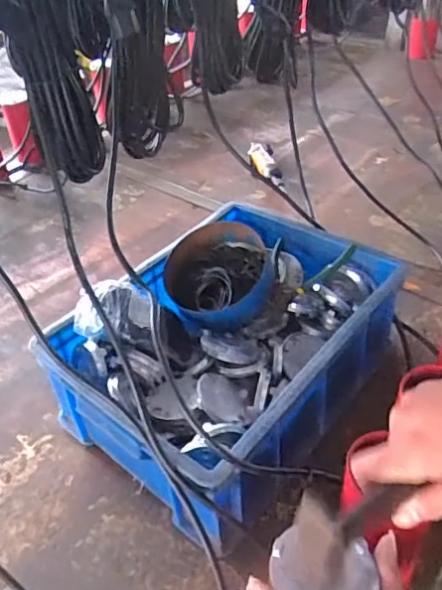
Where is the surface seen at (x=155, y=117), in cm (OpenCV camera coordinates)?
(-8.1, -21.9, 66.3)

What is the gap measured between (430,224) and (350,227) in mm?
144

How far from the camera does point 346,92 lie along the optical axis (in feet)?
5.272

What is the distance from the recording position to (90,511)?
0.655 metres

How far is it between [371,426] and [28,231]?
29.88 inches

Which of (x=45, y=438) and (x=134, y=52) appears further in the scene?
(x=45, y=438)

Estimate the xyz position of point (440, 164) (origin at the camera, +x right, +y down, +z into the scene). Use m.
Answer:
(0.491, -0.296, 1.257)

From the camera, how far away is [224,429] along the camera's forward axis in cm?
60.2

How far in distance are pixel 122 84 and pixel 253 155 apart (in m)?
0.685

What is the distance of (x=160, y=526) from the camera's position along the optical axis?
64.1 centimetres

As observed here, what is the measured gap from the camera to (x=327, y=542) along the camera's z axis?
1.136ft

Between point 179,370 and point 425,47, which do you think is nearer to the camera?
point 179,370

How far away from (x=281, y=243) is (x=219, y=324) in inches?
7.16

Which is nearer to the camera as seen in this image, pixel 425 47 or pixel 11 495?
pixel 11 495

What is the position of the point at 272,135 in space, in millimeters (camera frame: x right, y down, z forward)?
(133, -415, 1417)

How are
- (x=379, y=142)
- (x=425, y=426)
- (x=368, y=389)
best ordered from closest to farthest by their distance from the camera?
1. (x=425, y=426)
2. (x=368, y=389)
3. (x=379, y=142)

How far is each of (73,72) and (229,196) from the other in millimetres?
696

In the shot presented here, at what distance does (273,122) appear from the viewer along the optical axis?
1505 millimetres

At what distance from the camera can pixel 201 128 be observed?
4.582ft

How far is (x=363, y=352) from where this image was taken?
2.611ft

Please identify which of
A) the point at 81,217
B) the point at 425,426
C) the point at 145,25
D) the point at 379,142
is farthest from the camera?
the point at 379,142

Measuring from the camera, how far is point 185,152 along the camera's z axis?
1347mm

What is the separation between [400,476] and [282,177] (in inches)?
34.81
